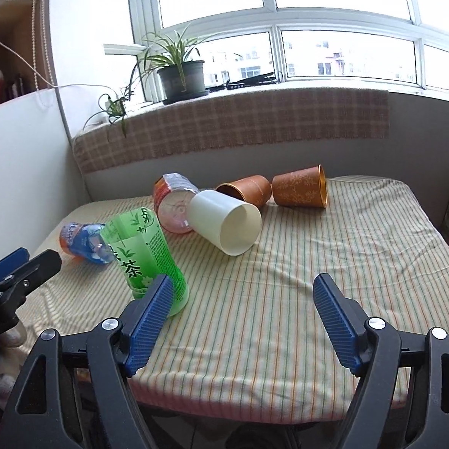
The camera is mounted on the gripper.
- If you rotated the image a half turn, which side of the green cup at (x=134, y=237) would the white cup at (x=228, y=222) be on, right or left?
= left
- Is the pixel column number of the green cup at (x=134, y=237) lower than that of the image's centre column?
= yes
